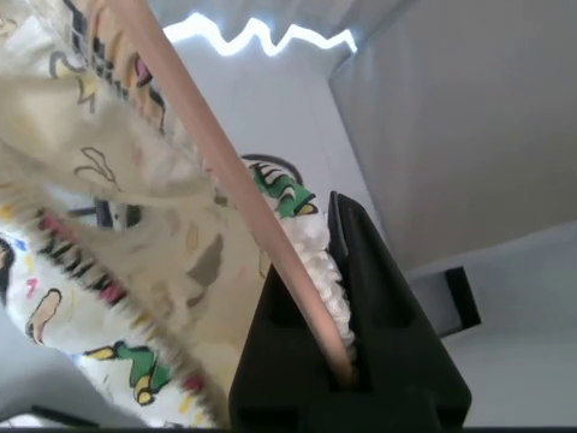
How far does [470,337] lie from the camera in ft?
4.45

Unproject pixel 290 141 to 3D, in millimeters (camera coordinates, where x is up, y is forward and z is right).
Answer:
(276, 1437, 7)

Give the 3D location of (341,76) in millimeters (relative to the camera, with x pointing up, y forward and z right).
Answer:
(556, 1546, 213)

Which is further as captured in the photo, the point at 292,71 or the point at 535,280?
the point at 292,71

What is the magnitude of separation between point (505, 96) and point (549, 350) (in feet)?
2.44

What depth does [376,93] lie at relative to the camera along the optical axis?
4.619 ft

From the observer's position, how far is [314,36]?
4.995 feet

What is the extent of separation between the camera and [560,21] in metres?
0.89

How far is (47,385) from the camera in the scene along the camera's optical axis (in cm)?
93.0

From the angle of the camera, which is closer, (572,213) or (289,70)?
(572,213)

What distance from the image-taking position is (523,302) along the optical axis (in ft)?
3.85

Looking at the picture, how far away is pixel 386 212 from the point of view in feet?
4.83

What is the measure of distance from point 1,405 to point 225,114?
1003mm

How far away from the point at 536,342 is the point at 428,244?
0.43 metres

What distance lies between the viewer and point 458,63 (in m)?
1.12

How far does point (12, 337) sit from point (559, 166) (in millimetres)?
1394

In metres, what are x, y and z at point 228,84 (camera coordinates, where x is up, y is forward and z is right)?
(0.463, 1.372, -0.209)

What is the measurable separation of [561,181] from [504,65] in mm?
333

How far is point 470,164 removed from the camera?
1148 mm

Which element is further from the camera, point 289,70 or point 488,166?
point 289,70

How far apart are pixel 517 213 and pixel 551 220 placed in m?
0.08
